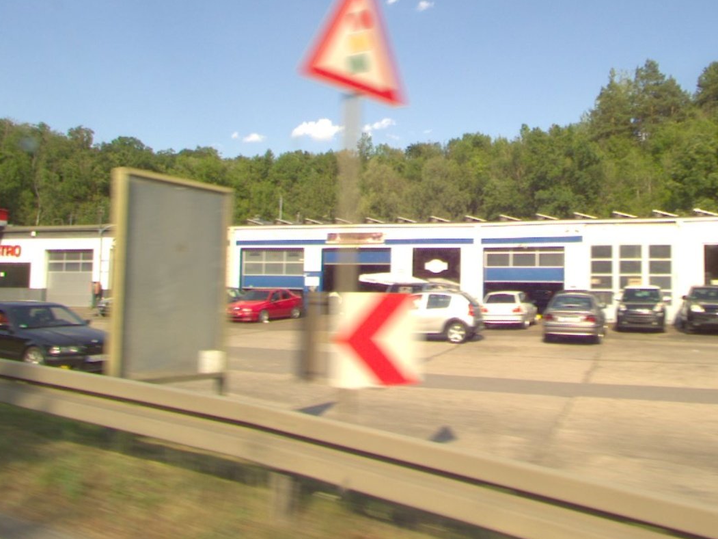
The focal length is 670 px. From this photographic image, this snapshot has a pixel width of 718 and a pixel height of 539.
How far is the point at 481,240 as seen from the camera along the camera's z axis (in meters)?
30.1

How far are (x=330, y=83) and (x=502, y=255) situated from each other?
89.1ft

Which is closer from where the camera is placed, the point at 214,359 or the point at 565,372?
the point at 214,359

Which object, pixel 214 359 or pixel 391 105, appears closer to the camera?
pixel 391 105

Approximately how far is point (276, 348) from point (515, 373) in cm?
721

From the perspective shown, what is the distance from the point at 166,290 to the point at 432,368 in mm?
9706

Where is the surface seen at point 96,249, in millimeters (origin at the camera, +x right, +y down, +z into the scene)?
(-14376, -1132, 39413)

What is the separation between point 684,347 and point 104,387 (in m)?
15.7

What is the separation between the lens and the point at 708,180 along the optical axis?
5577 cm

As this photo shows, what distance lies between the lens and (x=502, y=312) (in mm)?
24694

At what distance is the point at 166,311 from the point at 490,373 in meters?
9.65

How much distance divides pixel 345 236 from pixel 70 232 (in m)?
17.2

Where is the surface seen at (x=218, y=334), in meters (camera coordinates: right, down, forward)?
(-1.37, 0.61, 6.97)

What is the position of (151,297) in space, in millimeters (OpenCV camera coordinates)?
(-1866, 237, 6422)

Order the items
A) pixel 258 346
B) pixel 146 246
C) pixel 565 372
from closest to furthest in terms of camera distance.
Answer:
pixel 146 246, pixel 565 372, pixel 258 346

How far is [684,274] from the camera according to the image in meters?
26.4

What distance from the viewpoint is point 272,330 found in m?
26.0

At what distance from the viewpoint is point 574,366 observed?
51.4 feet

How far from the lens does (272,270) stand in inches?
1517

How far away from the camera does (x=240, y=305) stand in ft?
95.6

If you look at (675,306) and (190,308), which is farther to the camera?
(675,306)

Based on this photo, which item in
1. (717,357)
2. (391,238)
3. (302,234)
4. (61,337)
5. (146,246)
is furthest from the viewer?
(302,234)

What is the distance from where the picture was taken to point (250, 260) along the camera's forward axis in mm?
35637
